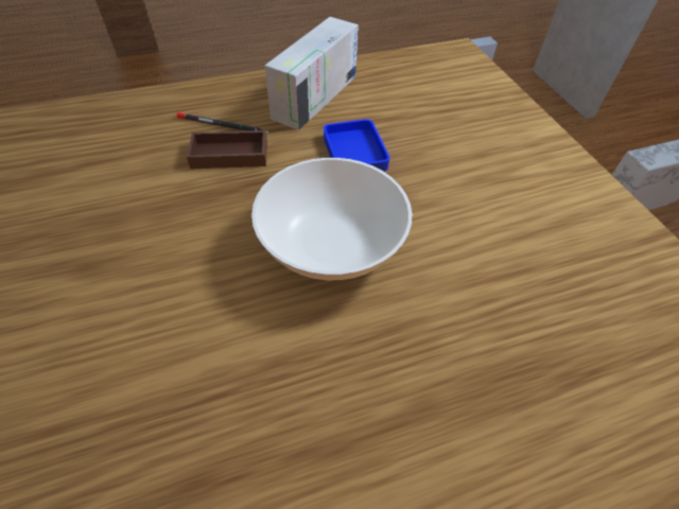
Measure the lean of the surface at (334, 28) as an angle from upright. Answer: approximately 90 deg
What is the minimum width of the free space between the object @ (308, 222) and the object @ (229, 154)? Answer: approximately 7.2 cm
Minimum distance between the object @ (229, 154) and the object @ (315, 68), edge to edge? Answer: approximately 3.9 cm
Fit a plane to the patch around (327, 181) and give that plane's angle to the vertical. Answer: approximately 33 deg
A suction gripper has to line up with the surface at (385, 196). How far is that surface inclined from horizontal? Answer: approximately 62 deg
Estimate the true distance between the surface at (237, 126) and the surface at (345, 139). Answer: approximately 13.6 cm
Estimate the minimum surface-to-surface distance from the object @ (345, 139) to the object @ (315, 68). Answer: approximately 3.3 cm
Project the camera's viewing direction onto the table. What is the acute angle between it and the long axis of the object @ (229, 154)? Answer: approximately 84 deg
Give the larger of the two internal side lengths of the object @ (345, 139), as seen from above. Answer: approximately 7.7 cm
